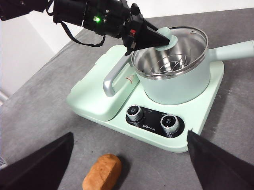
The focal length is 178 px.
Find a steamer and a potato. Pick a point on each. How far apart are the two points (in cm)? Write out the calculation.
Steamer: pixel (175, 85), depth ~ 34.1 cm
Potato: pixel (102, 172), depth ~ 35.0 cm
Gap across the image ~ 22.0 cm
Depth gap = 35.0 - 34.1 = 0.9 cm
Distance = sqrt(gap across the image**2 + depth gap**2) = sqrt(22.0**2 + 0.9**2) = 22.0 cm
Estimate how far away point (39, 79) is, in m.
0.839
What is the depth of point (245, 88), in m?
0.410
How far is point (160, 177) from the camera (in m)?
0.350
